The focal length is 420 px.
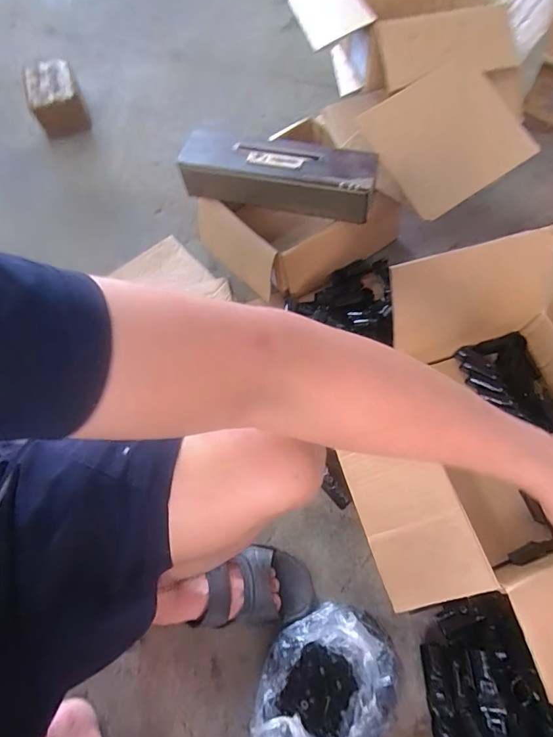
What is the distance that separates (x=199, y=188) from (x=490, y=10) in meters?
0.755

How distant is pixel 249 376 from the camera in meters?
0.234

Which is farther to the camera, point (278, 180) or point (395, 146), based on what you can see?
point (395, 146)

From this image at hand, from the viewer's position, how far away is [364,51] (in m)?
0.996

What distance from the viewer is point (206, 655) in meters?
0.646

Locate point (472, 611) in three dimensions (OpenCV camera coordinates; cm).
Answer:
(27.8, 34.0, 59.2)

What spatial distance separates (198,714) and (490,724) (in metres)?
0.392

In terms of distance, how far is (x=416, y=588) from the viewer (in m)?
0.529

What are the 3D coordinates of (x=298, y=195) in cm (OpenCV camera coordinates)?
(4.5, -34.0, 80.6)

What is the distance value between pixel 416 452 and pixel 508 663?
0.500m

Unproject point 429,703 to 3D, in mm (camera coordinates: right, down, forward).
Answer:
(209, 450, 576)

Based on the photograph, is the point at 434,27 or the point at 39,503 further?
the point at 434,27

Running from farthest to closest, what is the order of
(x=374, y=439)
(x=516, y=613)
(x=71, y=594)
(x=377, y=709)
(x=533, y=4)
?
(x=533, y=4) > (x=377, y=709) > (x=516, y=613) > (x=71, y=594) > (x=374, y=439)

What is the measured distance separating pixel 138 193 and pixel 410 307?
94.1 centimetres

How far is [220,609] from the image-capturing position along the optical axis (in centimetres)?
62.0

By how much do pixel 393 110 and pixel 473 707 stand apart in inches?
40.73

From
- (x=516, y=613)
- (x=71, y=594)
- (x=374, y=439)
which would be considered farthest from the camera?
(x=516, y=613)

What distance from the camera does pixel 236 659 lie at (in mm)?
635

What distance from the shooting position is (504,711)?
544mm

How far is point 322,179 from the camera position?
771 millimetres

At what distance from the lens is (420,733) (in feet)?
1.907

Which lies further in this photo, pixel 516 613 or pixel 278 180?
pixel 278 180

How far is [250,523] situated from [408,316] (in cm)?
34.9
